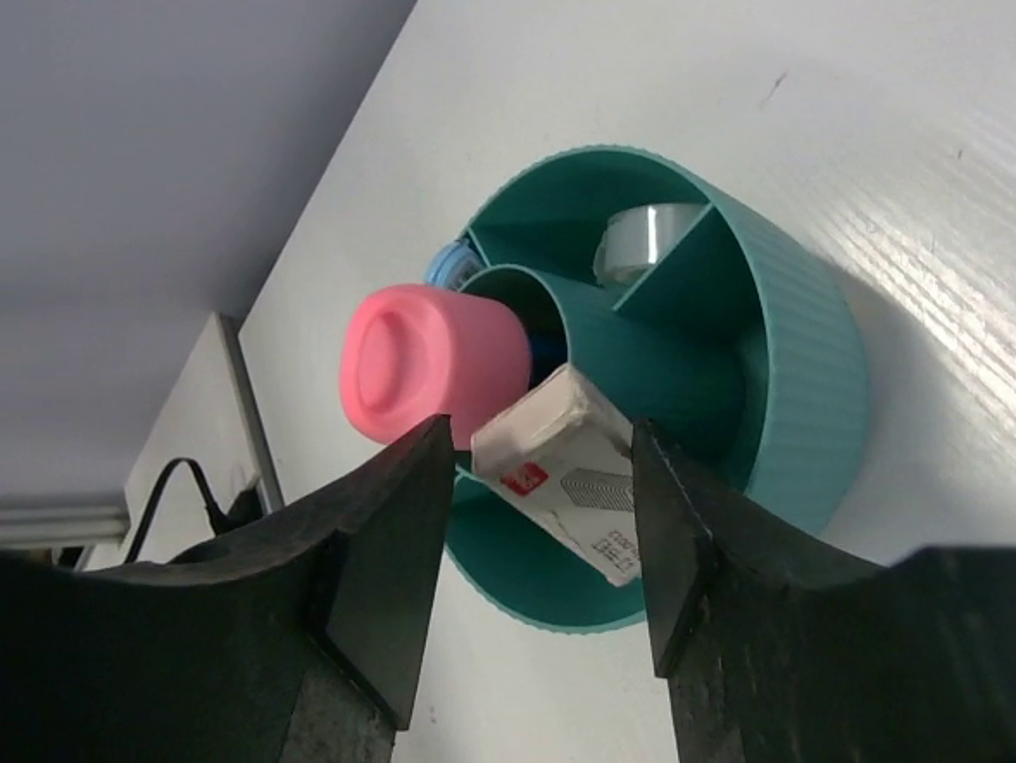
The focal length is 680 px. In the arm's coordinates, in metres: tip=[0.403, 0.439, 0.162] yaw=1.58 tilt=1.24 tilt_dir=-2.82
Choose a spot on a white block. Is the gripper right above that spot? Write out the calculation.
White block: at (561, 470)
Where the gripper would land: (540, 430)
Error right in the picture ≈ 0.003 m
Error up in the picture ≈ -0.009 m
Picture right, in the arm's axes = (cos(yaw), sin(yaw)) = (cos(1.58), sin(1.58)) = (-0.009, 1.000)
Picture up, in the arm's axes = (-sin(yaw), cos(yaw)) = (-1.000, -0.009)
Move = error right × picture right + error up × picture up = 0.003 × (-0.009, 1.000) + (-0.009) × (-1.000, -0.009) = (0.009, 0.003) m
New position = tip + move = (0.403, 0.439) + (0.009, 0.003) = (0.412, 0.442) m
Distance to move = √(0.009² + 0.003²) = 0.009 m
Lined up (within 0.02 m)? 0.009 < 0.02, so yes
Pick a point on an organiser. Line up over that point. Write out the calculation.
Organiser: at (804, 349)
Where the gripper would land: (540, 430)
Error right in the picture ≈ 0.037 m
Error up in the picture ≈ 0.023 m
Picture right, in the arm's axes = (cos(yaw), sin(yaw)) = (cos(1.58), sin(1.58)) = (-0.009, 1.000)
Picture up, in the arm's axes = (-sin(yaw), cos(yaw)) = (-1.000, -0.009)
Move = error right × picture right + error up × picture up = 0.037 × (-0.009, 1.000) + 0.023 × (-1.000, -0.009) = (-0.023, 0.037) m
New position = tip + move = (0.403, 0.439) + (-0.023, 0.037) = (0.380, 0.476) m
Distance to move = √((-0.023)² + 0.037²) = 0.044 m
Lined up to begin with (within 0.02 m)? 0.044 ≥ 0.02, so no
